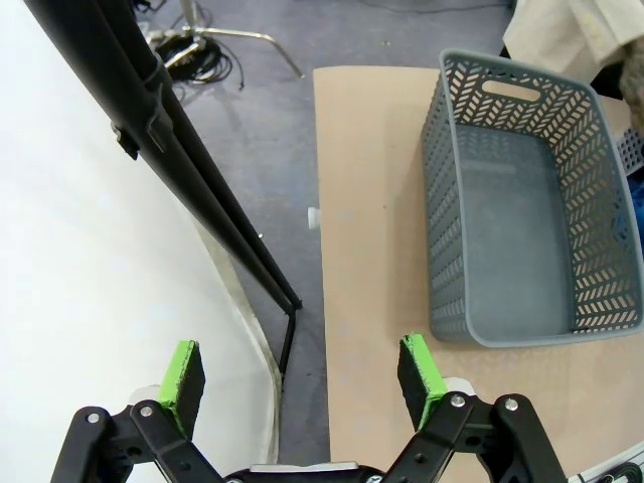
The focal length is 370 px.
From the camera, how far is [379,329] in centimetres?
38.1

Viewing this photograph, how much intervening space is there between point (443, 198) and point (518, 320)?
0.587 feet

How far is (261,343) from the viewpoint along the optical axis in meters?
1.210

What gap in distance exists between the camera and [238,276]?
52.33 inches

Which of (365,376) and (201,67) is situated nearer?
(365,376)

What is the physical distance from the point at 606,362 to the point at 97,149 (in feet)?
3.252

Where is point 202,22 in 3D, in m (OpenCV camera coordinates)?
(-0.658, -1.228, 1.701)

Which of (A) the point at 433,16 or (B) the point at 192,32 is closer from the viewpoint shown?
(B) the point at 192,32

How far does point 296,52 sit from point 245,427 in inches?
62.49

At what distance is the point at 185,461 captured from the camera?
0.229 feet

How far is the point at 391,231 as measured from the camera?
1.355ft

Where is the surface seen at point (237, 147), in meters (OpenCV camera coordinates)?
(-0.343, -0.396, 1.448)

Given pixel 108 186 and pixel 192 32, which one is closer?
pixel 108 186

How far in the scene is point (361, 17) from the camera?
1.682 metres

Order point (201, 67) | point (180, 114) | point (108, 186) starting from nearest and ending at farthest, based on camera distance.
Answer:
1. point (180, 114)
2. point (108, 186)
3. point (201, 67)

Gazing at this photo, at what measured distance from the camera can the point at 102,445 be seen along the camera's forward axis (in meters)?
0.073

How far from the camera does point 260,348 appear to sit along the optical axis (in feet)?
3.917

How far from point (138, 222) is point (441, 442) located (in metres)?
0.787

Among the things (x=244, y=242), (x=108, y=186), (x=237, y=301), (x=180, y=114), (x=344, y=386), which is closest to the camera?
(x=180, y=114)

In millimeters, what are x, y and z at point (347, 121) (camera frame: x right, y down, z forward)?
(35, -158, 456)

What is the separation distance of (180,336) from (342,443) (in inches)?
15.98

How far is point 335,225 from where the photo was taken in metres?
0.415

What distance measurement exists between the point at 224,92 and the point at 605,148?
1.552 metres
